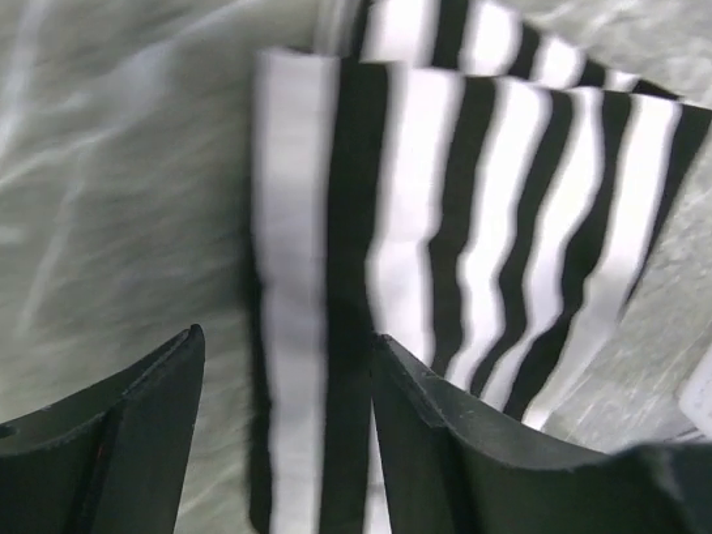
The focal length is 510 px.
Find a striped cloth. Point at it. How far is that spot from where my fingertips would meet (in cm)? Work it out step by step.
Where the fingertips would meet: at (286, 342), depth ≈ 14.9 cm
Striped cloth: at (472, 213), depth ≈ 17.2 cm
Ahead = object depth - fingertip depth = 17.2 - 14.9 = 2.3 cm
Right of the fingertips ≈ 6.2 cm
Down from the fingertips ≈ -4.1 cm
Distance = √(ahead² + right² + down²) = √(2.3² + 6.2² + (-4.1)²) = 7.8 cm
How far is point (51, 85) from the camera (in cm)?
12.4
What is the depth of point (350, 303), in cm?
16.3
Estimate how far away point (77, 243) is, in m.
0.144
